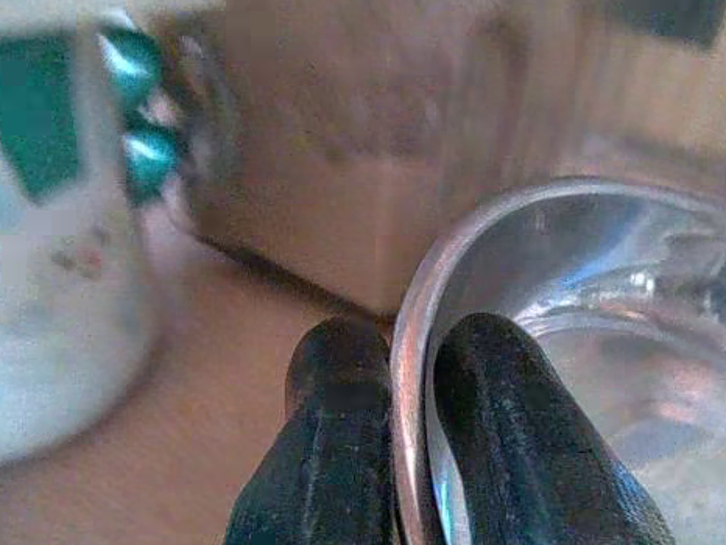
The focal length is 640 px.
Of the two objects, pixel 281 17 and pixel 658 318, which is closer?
pixel 281 17

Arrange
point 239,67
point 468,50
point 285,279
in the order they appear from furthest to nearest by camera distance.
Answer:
point 285,279
point 239,67
point 468,50

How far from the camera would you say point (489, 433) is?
0.070 metres

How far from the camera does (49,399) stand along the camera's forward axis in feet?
0.443

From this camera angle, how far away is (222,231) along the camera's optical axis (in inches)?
7.78

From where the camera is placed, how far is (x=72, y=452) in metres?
0.153

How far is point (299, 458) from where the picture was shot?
64 millimetres

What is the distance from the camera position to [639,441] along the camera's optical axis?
0.155 metres

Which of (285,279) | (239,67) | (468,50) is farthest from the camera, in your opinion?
(285,279)

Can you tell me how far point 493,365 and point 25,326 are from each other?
96mm

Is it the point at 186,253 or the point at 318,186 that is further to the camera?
the point at 186,253

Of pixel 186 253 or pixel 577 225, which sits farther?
pixel 186 253

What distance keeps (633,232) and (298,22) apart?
96 mm

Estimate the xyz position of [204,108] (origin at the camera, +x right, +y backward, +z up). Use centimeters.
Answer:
(-4.2, -17.1, 4.4)

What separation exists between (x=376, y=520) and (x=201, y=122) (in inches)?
5.50

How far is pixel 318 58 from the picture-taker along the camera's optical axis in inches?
5.69

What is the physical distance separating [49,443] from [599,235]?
14.1cm

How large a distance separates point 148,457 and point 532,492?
0.387ft

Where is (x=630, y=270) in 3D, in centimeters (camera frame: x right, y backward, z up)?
(7.1, -16.5, 0.1)

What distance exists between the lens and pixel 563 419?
6.8cm

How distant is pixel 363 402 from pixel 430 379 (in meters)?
0.026

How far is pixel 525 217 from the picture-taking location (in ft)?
0.473

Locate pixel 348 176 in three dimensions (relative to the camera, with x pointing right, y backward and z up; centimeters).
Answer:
(-0.4, -15.8, 2.4)
